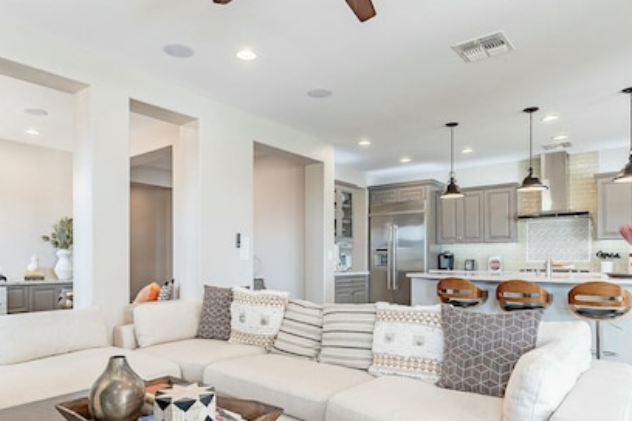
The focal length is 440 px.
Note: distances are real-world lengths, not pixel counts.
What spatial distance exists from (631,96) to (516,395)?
4.15m

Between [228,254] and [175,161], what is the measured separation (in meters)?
1.11

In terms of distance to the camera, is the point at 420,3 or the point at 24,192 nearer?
the point at 420,3

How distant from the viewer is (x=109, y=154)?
3582mm

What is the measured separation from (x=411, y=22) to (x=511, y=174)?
5.02 metres

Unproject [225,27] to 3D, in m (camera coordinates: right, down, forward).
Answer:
(-0.64, -1.25, 3.18)

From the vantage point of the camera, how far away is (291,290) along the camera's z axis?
6.53 metres

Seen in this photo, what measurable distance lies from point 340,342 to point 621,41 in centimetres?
298

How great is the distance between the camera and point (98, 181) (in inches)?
137

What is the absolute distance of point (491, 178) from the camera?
757 cm

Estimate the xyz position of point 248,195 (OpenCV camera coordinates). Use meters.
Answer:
(-0.75, -0.14, 4.84)

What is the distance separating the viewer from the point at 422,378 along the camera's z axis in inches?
93.7

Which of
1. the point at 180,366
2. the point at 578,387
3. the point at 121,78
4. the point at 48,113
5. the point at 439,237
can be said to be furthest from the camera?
the point at 439,237

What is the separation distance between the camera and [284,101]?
4585 millimetres

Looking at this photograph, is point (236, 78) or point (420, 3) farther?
point (236, 78)

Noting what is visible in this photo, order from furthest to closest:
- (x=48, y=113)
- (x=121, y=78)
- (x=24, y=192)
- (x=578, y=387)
1. (x=24, y=192)
2. (x=48, y=113)
3. (x=121, y=78)
4. (x=578, y=387)

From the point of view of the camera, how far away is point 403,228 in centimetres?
751

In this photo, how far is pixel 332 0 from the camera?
286 centimetres

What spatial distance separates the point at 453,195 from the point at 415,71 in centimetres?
230

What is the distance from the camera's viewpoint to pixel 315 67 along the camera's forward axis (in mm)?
3811

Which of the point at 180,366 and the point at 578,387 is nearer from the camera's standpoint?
the point at 578,387

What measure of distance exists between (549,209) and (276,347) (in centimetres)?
530

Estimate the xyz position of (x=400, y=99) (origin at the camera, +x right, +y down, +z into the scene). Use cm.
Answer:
(83, -108, 456)
